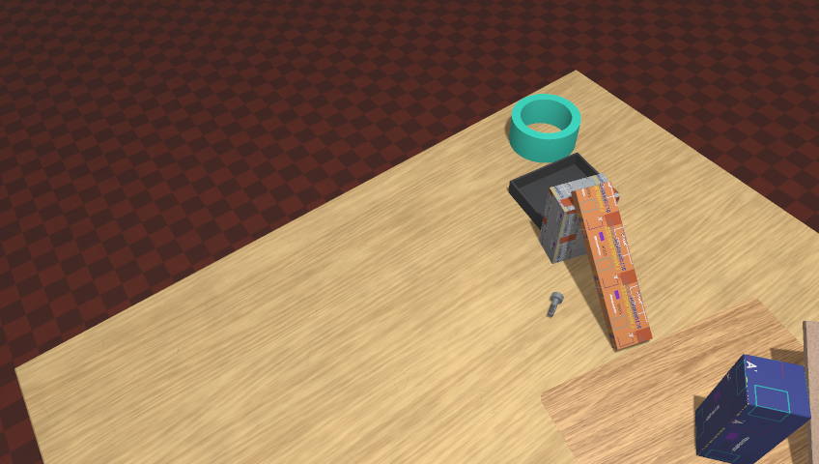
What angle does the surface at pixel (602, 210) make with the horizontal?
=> About 39°
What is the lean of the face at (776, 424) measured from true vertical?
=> About 0°
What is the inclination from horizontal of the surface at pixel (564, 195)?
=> About 0°
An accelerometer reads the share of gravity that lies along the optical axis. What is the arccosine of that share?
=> About 38°
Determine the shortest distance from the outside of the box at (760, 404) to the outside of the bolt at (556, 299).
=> About 18 cm
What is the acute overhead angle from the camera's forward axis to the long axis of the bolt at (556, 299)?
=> About 30°
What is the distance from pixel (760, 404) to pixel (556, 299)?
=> About 26 cm
